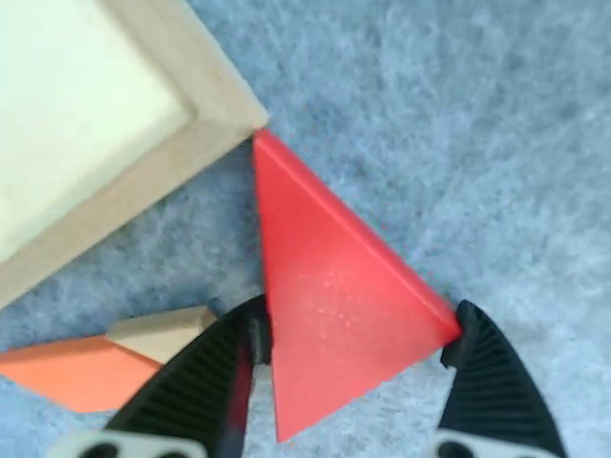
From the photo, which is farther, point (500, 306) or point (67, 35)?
point (500, 306)

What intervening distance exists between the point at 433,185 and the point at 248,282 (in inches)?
2.20

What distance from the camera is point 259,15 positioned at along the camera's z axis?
88mm

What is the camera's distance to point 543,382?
127 millimetres

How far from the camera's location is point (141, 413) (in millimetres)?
78

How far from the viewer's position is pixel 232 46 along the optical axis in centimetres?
9.1

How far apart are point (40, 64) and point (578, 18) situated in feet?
0.369

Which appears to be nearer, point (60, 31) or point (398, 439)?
point (60, 31)

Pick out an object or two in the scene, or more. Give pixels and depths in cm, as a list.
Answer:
- red triangle (325, 277): 10.2 cm
- tray (144, 161): 9.8 cm

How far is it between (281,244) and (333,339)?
30mm

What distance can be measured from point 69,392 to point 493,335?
131 millimetres

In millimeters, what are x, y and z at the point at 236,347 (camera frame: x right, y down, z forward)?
(-18, 27, 99)

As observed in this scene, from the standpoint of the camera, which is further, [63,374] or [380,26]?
[63,374]

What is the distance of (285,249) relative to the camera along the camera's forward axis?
3.91 inches

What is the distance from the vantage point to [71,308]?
13.3 cm

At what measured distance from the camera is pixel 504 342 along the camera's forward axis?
0.099 metres

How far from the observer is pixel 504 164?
0.097 meters

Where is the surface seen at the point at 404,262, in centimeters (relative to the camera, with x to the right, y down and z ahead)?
(2.3, 0.9, 11.1)
